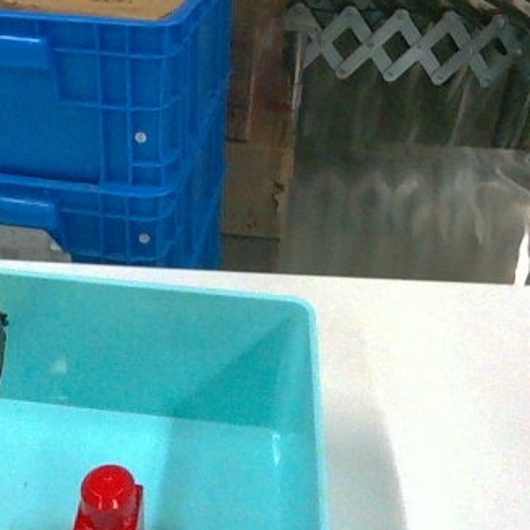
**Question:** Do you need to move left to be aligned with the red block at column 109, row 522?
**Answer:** yes

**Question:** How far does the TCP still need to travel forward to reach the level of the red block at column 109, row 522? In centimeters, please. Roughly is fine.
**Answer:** 10 cm

